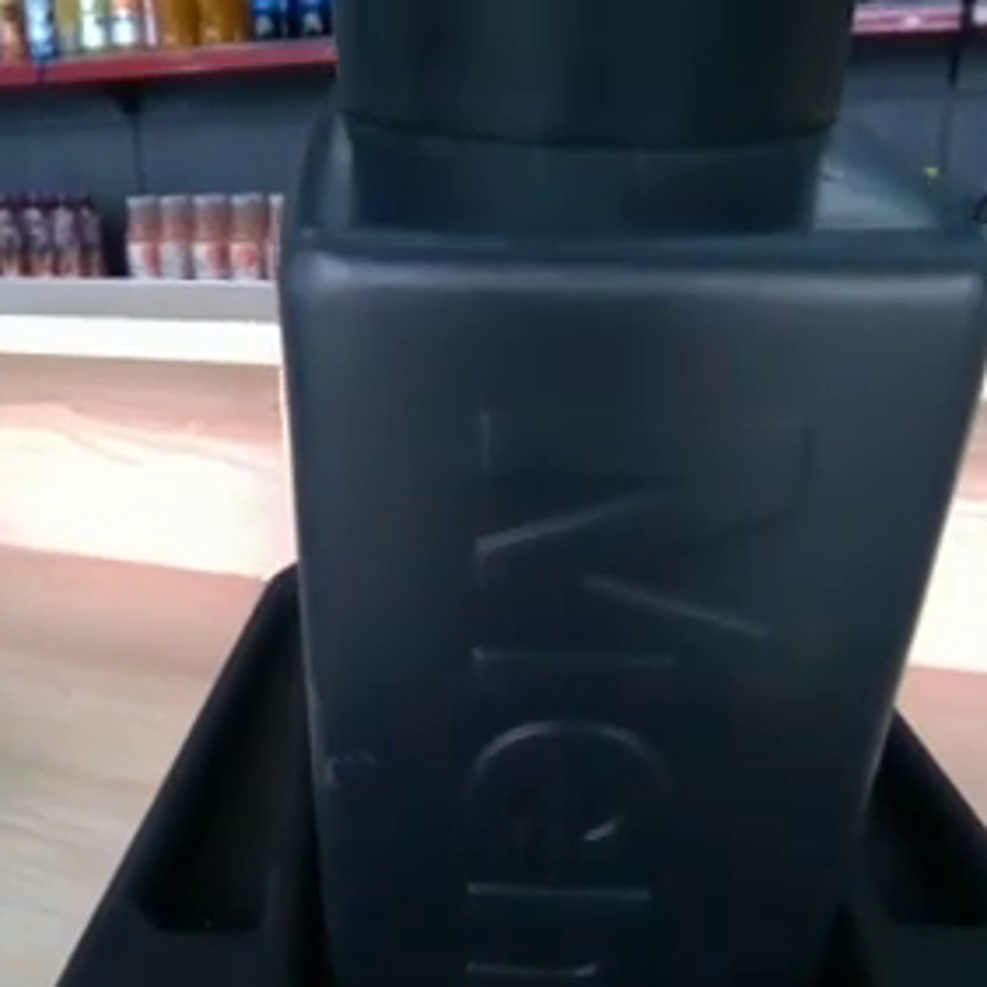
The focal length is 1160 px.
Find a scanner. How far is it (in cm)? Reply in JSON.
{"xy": [565, 841], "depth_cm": 7.4}
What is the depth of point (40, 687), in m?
0.578
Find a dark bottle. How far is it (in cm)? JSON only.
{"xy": [617, 537], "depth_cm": 6.2}
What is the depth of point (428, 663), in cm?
6.7
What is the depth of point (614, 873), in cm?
7.5
